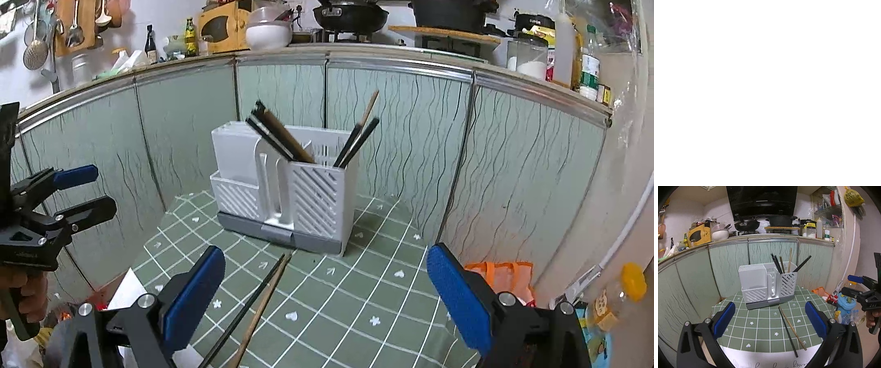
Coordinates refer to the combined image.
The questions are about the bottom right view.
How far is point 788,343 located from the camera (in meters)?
0.23

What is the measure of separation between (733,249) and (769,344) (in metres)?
0.77

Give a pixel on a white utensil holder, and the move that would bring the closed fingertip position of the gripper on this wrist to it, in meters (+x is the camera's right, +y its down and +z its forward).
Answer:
(768, 284), offset (-0.005, -0.015, 0.215)

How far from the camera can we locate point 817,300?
0.41 m

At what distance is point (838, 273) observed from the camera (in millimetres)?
680

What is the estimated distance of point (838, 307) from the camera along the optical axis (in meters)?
0.62

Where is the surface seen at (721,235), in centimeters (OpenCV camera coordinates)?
(-46.8, -41.8, 65.1)

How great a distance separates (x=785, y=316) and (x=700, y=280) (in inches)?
30.59

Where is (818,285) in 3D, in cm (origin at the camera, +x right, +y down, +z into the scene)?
(57.2, 7.5, 89.4)

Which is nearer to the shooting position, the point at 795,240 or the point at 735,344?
the point at 735,344

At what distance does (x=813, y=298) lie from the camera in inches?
16.94

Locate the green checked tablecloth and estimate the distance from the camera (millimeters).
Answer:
[755,326], 296 millimeters

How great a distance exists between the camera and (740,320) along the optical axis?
315mm

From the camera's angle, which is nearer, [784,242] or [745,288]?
[745,288]

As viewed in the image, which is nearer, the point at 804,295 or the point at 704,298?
the point at 804,295

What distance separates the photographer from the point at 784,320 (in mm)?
323

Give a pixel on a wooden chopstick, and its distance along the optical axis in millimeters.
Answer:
(792, 329), 277 millimeters

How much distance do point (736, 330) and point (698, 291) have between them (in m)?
0.61

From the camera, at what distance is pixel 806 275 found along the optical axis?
83.3 cm

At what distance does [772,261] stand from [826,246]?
59.4 centimetres
